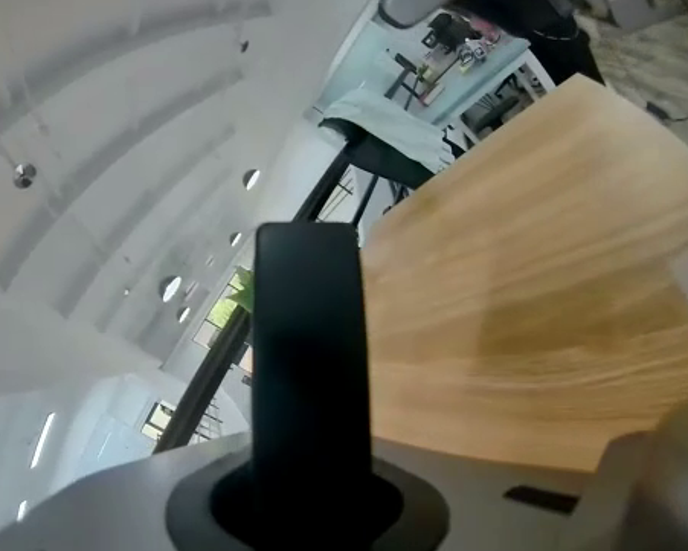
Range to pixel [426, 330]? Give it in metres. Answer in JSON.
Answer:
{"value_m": 0.366}
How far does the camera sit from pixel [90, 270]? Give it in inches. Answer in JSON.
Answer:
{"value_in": 85.3}
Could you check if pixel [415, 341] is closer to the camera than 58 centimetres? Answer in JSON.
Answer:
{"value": true}
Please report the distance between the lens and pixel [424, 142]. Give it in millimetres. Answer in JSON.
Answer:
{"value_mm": 905}
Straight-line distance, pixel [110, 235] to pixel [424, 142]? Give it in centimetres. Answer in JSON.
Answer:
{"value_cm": 405.0}
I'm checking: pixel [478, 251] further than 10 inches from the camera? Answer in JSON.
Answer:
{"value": true}
